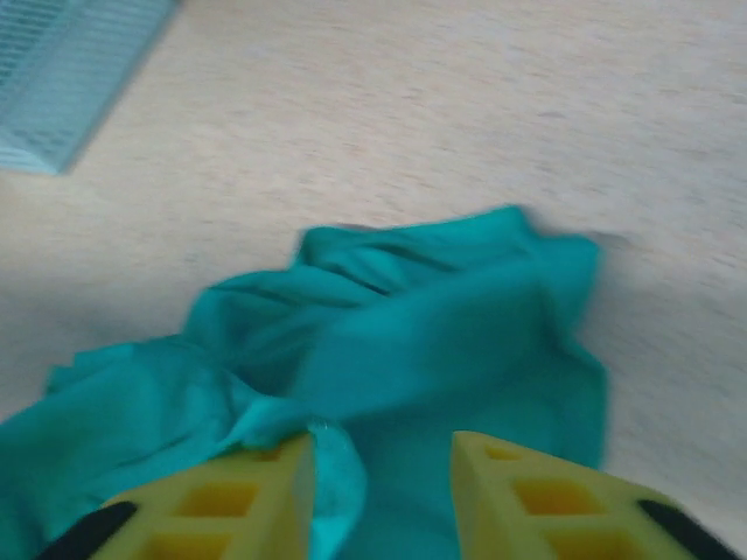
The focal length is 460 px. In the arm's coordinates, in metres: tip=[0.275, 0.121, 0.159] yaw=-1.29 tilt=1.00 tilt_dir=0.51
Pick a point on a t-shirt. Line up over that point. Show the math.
T-shirt: pixel (444, 338)
Where the gripper would land: (487, 499)
Error right in the picture ≈ -0.009 m
Error up in the picture ≈ 0.071 m
Picture right, in the arm's axes = (cos(yaw), sin(yaw)) = (cos(-1.29), sin(-1.29)) = (0.277, -0.961)
Picture up, in the arm's axes = (-sin(yaw), cos(yaw)) = (0.961, 0.277)
Move = error right · picture right + error up · picture up = -0.009 · (0.277, -0.961) + 0.071 · (0.961, 0.277) = (0.066, 0.028) m
New position = tip + move = (0.275, 0.121) + (0.066, 0.028) = (0.341, 0.149) m
Length of the move = √(0.066² + 0.028²) = 0.072 m
Lined up to begin with (within 0.02 m)? 0.072 ≥ 0.02, so no
